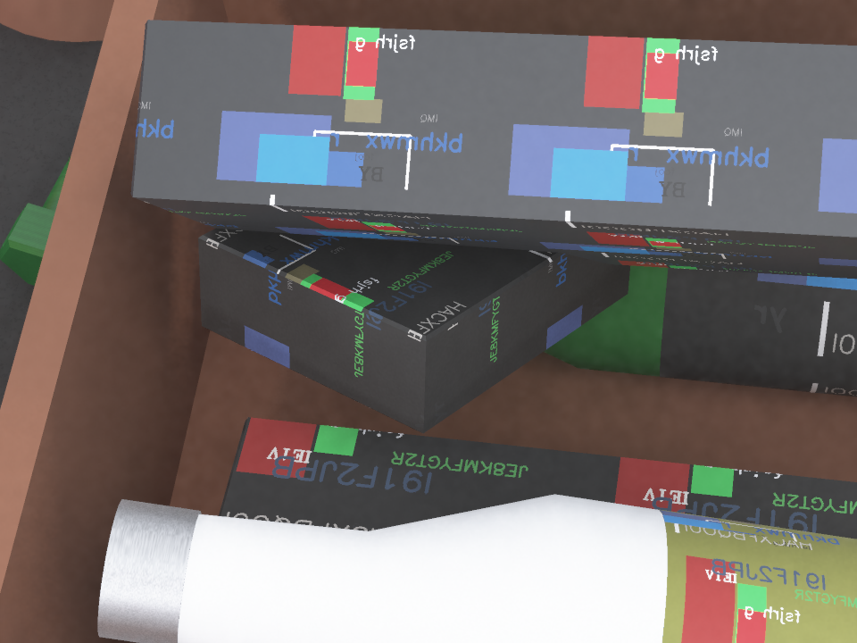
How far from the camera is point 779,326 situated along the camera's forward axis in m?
0.538

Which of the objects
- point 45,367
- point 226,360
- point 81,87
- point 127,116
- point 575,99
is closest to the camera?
point 575,99

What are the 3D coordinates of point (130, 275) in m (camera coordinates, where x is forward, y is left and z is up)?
(0.518, 0.076, 0.012)

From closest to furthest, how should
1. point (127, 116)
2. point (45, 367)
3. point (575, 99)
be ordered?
1. point (575, 99)
2. point (45, 367)
3. point (127, 116)

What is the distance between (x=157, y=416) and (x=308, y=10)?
124mm

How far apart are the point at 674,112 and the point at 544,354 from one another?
182mm

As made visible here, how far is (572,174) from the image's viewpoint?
42.3 cm

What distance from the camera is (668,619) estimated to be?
415 millimetres

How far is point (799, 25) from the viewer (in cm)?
55.2

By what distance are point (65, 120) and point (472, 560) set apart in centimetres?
28.3

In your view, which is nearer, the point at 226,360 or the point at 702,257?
the point at 702,257

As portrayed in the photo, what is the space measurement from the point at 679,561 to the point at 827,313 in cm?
13.4

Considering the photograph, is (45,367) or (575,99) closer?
(575,99)

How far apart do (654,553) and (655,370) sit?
14.1 centimetres

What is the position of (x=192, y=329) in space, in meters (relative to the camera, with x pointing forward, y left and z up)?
(0.585, 0.068, -0.002)

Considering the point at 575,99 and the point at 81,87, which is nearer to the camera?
the point at 575,99

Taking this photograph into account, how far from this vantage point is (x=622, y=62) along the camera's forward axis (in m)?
0.422

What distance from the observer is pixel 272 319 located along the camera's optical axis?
491 mm

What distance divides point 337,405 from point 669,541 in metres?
0.182

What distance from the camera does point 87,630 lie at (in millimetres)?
511

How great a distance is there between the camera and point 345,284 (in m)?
0.478

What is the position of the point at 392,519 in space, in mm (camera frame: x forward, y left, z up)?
(503, 9, -49)

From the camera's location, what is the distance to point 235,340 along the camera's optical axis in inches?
19.85
